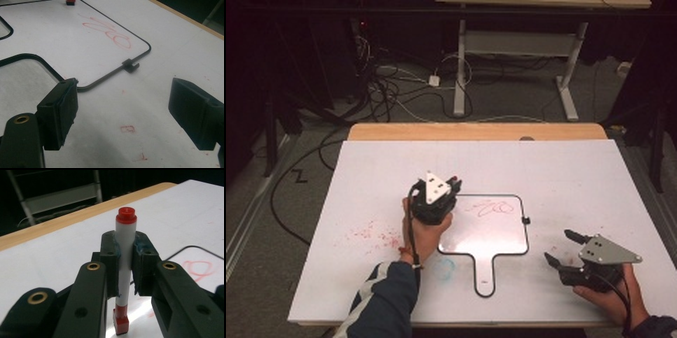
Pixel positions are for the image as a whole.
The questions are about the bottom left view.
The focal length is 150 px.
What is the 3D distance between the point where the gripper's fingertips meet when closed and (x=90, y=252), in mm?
150

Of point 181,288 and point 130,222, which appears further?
point 130,222

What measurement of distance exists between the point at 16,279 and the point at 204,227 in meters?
0.328

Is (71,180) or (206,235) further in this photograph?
(71,180)

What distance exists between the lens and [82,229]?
0.311 meters

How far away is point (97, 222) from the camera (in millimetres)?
328

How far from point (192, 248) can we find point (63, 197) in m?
1.536

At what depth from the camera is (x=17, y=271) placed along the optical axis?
0.756 ft

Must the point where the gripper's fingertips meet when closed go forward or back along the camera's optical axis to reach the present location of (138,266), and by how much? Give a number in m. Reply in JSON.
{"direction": "back", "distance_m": 0.020}

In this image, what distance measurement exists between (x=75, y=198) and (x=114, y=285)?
166.2cm

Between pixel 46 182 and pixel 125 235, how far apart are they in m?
1.568

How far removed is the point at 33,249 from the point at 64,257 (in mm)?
69

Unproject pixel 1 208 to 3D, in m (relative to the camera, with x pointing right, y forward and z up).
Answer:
(-0.944, 1.310, 0.393)

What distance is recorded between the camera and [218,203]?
355 millimetres

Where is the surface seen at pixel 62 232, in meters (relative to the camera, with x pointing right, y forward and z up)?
(-0.099, 0.308, 0.044)

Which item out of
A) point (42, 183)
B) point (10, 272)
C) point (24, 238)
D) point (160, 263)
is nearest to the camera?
point (160, 263)

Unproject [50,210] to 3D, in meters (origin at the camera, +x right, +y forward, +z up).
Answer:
(-0.629, 1.570, 0.450)

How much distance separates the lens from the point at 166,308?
7.5cm

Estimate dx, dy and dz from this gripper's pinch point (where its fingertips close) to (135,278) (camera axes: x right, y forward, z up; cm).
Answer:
(0.8, -1.3, -2.0)

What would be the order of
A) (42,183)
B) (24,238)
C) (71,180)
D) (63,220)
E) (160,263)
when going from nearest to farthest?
(160,263) → (24,238) → (63,220) → (42,183) → (71,180)

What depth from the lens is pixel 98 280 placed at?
6.7cm

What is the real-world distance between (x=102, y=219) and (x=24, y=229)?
19.1 centimetres

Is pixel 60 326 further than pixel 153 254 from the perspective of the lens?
No

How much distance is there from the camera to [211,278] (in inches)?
7.37

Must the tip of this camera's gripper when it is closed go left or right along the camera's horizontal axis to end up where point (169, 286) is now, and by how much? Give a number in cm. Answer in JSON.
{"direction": "right", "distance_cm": 1.7}

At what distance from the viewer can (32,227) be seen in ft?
1.212

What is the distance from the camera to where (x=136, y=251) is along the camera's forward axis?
0.093 metres
